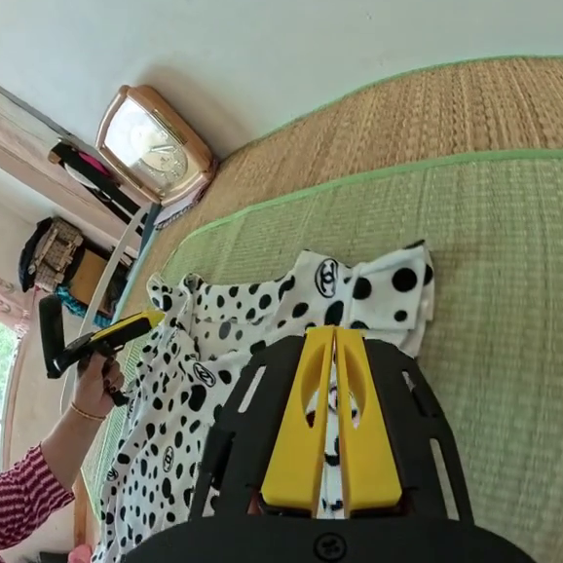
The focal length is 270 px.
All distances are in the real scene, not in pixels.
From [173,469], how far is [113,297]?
7.077ft

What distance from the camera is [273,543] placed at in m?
0.04

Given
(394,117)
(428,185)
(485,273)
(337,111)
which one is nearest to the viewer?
(485,273)

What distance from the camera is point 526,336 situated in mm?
132

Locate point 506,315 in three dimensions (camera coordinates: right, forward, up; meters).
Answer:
(0.155, 0.148, -0.017)

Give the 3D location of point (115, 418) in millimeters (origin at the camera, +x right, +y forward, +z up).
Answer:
(-407, 539, -294)

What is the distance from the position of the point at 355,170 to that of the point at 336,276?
0.17 metres

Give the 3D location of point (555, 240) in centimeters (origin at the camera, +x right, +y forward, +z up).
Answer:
(20.3, 14.2, 4.5)

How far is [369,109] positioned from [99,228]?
1966 millimetres

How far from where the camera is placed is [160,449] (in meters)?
0.35

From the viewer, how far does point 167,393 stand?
0.40m

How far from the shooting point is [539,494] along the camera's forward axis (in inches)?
3.05

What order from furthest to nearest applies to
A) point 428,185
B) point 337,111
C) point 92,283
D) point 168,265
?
point 92,283 > point 168,265 > point 337,111 > point 428,185

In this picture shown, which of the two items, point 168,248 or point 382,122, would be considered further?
point 168,248

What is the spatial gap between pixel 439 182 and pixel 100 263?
2.45 metres

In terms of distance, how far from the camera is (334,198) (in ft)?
1.11

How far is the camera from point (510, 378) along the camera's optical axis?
0.13m

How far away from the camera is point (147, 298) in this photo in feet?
2.30

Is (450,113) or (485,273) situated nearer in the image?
(485,273)

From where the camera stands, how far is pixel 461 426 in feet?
0.44

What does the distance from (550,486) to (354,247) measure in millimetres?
263

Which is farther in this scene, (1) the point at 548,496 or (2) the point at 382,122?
(2) the point at 382,122

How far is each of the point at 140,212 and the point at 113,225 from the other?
102.2 cm
